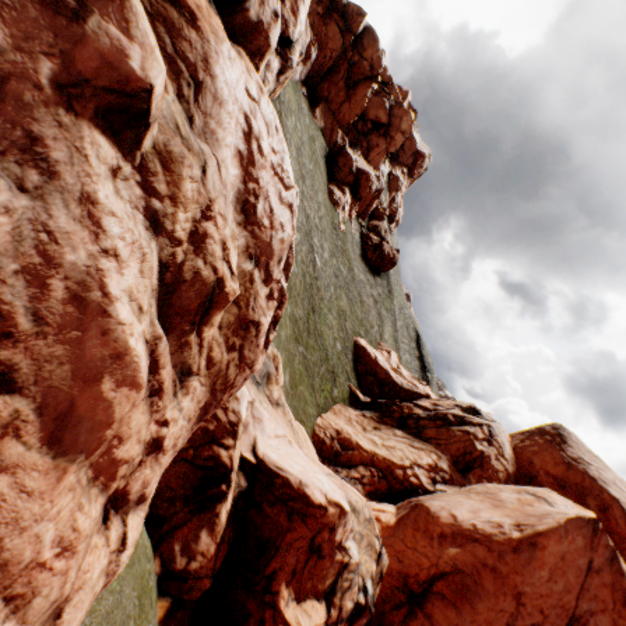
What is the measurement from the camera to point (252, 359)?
6327 mm

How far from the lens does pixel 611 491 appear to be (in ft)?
109

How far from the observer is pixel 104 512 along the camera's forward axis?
4343mm

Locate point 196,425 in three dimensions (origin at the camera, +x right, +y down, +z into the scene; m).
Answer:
(-1.60, 1.52, 6.06)

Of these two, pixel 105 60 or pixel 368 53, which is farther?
pixel 368 53

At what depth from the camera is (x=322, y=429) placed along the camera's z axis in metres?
33.9

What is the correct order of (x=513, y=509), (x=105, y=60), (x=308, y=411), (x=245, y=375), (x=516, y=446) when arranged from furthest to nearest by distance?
(x=516, y=446) > (x=308, y=411) > (x=513, y=509) > (x=245, y=375) > (x=105, y=60)

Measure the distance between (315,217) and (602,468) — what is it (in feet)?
106

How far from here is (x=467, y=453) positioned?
3447 cm

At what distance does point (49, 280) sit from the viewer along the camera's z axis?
117 inches

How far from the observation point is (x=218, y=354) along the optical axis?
5538 mm

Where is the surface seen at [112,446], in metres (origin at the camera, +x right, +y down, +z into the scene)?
(-1.82, 1.20, 3.99)

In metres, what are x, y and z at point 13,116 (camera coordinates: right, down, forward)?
(-1.85, -1.21, 2.62)

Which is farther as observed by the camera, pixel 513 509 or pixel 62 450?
pixel 513 509

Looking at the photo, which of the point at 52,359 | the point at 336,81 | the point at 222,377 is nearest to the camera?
the point at 52,359

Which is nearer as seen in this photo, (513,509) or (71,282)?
(71,282)

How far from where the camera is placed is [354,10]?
5207 cm

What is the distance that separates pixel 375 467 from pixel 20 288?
103 feet

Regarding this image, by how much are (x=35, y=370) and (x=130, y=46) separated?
2.38 meters

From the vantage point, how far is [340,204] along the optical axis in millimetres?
54953

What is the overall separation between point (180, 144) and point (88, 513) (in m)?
3.41

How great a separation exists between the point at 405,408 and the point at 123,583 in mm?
33597

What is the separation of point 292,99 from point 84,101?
4530 cm
